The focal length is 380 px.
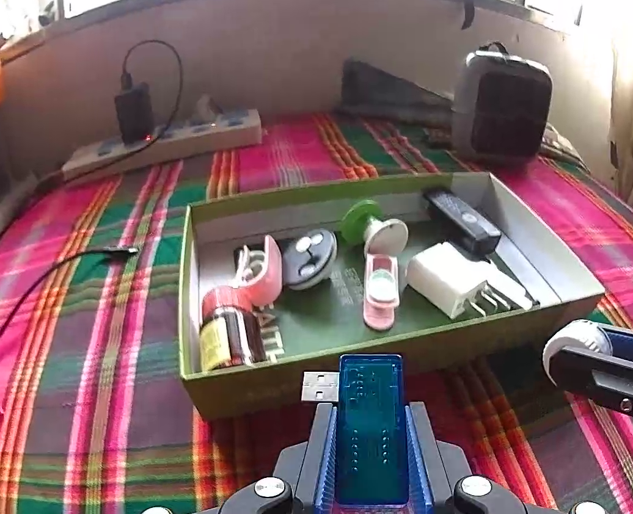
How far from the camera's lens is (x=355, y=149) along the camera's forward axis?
1.366ft

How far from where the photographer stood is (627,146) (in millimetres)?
438

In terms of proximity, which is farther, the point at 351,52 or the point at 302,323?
the point at 351,52

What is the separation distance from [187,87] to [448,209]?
407 millimetres

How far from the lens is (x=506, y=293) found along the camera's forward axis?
0.211 m

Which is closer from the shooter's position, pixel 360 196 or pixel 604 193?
pixel 360 196

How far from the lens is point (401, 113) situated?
1.637ft

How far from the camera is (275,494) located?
71 millimetres

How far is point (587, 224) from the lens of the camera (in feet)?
1.018

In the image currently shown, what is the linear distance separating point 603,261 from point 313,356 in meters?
0.279

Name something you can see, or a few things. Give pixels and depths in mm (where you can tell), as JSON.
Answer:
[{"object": "box", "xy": [551, 323]}, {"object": "blanket", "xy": [62, 452], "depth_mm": 147}, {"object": "blue USB stick", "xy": [371, 427], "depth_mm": 109}]

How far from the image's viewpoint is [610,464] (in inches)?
5.03

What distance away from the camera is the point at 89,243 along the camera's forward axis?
0.953 ft

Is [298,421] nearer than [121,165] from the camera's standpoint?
Yes

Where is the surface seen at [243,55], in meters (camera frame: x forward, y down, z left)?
(0.464, -0.282, 0.108)

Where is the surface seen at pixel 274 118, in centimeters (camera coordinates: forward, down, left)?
(51.2, -19.8, 6.3)

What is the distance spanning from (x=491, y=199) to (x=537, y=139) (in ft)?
0.553

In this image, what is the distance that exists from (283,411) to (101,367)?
115 millimetres
